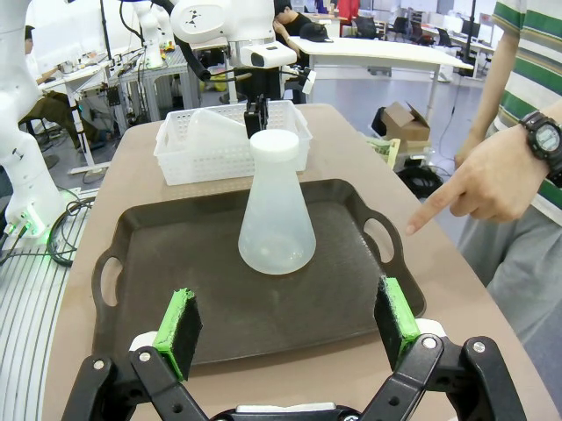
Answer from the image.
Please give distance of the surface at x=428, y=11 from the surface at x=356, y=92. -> about 3.02 metres
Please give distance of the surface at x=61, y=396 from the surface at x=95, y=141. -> about 2.93 metres
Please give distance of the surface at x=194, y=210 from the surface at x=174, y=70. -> about 1.94 metres
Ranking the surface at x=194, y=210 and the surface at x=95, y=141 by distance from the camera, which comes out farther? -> the surface at x=95, y=141
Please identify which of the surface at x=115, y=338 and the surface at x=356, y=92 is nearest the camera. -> the surface at x=115, y=338
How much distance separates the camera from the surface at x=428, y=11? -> about 4.54 metres
